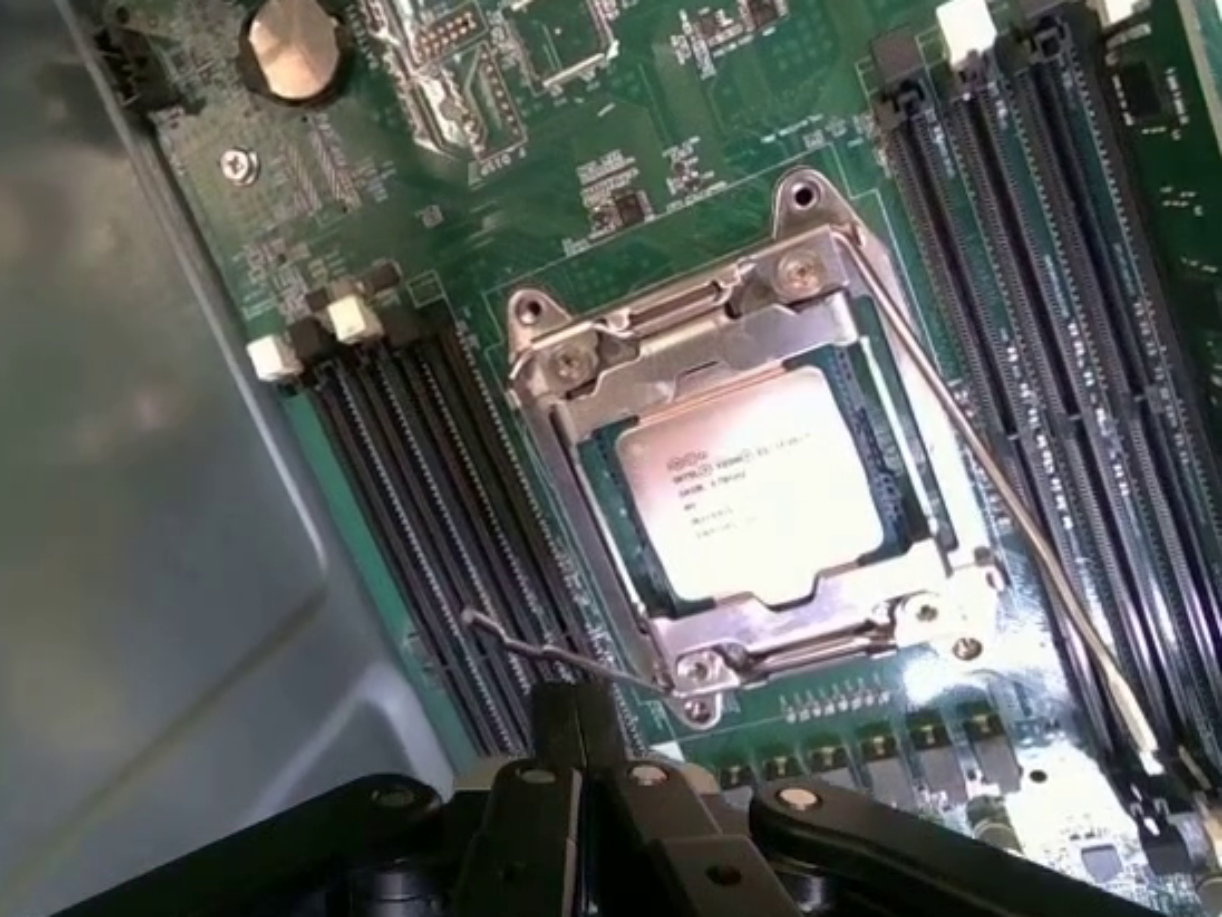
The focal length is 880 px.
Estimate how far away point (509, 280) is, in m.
0.181
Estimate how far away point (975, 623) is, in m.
0.172
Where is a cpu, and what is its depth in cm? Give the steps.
Pixel: (752, 483)
Opposite edges: (646, 536), (859, 455)
Size in pixels = sqrt((859 - 646)^2 + (536 - 455)^2) = 228 px
Real size: about 4.4 cm
Depth = focal length * real size / size in pixels = 880 * 4.4 / 228 = 17.0 cm
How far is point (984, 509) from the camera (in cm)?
16.6
